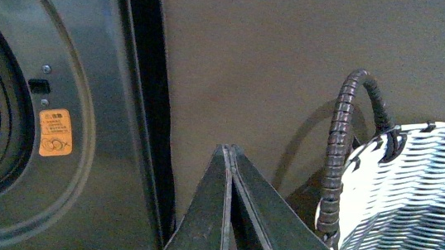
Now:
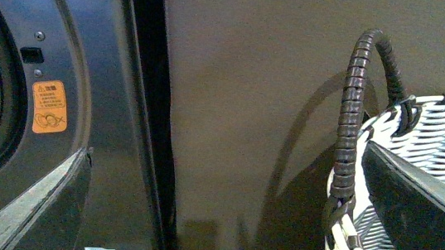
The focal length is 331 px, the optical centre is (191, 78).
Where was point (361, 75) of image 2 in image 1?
[345, 120]
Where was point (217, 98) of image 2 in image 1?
[215, 124]
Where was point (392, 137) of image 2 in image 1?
[379, 162]
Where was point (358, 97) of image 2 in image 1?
[342, 140]
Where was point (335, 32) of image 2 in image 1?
[325, 65]
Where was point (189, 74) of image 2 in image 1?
[188, 102]
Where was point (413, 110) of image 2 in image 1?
[399, 138]
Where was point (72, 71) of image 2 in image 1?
[78, 101]
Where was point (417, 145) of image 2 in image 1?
[404, 168]
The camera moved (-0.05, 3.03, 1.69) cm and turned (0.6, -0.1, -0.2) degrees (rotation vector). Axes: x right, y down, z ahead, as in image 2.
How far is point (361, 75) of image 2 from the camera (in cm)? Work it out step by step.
In image 1: (345, 120)
Lens distortion: small
With the camera's turn undone = (345, 120) rotated by (-0.6, 0.1, 0.2) degrees = (346, 124)
Parallax in y = 124 − 75 = 49 px
Pixels from centre = 124 − 78 = 46 px
Depth = (focal length × move down − pixels from centre × move ahead) ÷ parallax = (331 × 3.03 − 46 × 1.69) ÷ 49 = (1002.93 − 77.74) ÷ 49 = 925.19 ÷ 49 = 18.9 cm
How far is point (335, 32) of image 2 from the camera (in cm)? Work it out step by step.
In image 1: (325, 65)
Lens distortion: small
With the camera's turn undone = (325, 65) rotated by (-0.6, 0.1, 0.2) degrees = (326, 69)
Parallax in y = 69 − 32 = 37 px
Pixels from centre = 69 − 78 = -9 px
Depth = (focal length × move down − pixels from centre × move ahead) ÷ parallax = (331 × 3.03 − (-9) × 1.69) ÷ 37 = (1002.93 − (-15.21)) ÷ 37 = 1018.14 ÷ 37 = 27.5 cm
